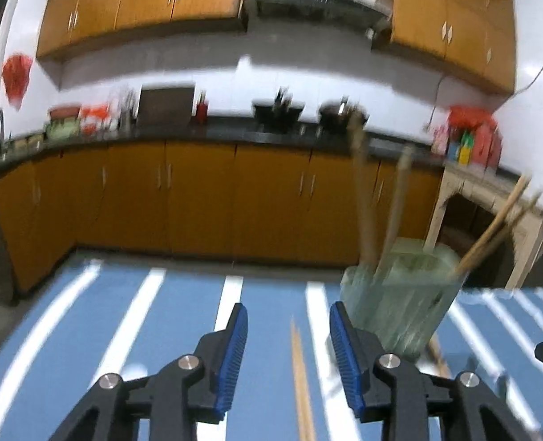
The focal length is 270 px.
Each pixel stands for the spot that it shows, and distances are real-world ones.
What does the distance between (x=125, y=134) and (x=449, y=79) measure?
234.7 cm

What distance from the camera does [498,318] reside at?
0.363m

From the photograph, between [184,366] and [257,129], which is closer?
[184,366]

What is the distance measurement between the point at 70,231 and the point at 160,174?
2.727 ft

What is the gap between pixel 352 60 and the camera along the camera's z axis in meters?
1.637

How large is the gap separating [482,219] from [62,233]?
2.739 metres

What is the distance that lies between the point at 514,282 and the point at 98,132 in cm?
240.0

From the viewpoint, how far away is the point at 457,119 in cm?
162.4

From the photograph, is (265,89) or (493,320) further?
(265,89)

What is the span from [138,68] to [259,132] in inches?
46.14

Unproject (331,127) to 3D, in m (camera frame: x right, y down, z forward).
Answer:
(0.350, -0.559, 1.546)

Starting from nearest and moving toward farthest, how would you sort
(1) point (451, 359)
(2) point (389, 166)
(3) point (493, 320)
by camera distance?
(1) point (451, 359) < (3) point (493, 320) < (2) point (389, 166)

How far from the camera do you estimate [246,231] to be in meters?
1.517

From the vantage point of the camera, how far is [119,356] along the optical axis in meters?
0.265

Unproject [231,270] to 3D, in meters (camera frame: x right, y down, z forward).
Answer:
(-0.236, 0.289, 1.560)

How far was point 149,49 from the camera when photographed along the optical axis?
1.589 meters

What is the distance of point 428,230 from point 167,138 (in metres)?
1.587

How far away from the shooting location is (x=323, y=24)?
1.515m

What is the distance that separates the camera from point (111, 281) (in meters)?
0.392

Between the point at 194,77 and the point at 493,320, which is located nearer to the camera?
the point at 493,320

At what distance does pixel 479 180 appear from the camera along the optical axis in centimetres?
99.3

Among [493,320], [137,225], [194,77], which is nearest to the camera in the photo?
[493,320]

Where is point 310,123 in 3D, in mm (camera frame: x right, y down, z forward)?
(263, -685, 1814)
